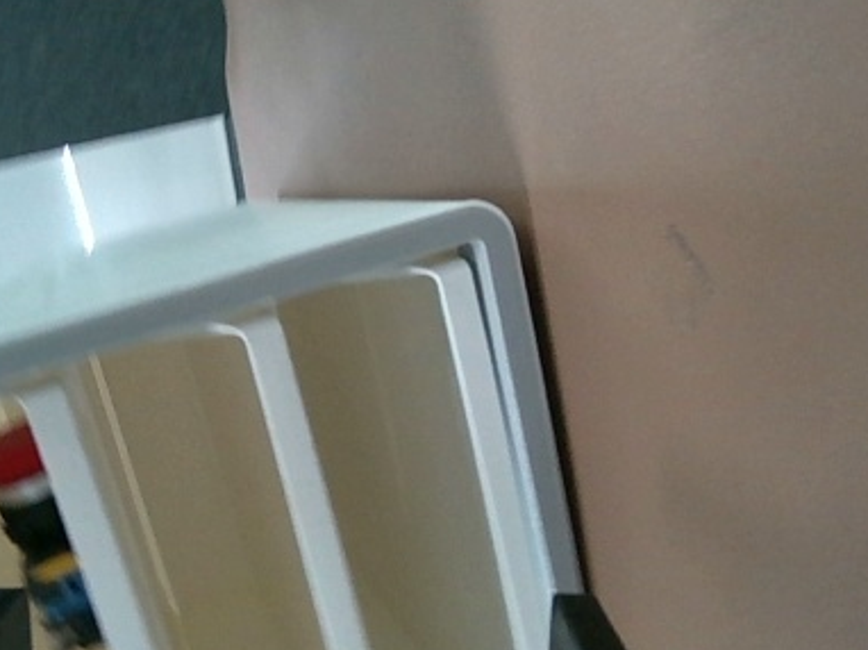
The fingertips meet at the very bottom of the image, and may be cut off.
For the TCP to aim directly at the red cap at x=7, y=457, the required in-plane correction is 4 inches left and 0 inches up.
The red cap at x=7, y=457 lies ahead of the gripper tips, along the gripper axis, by 5 inches.
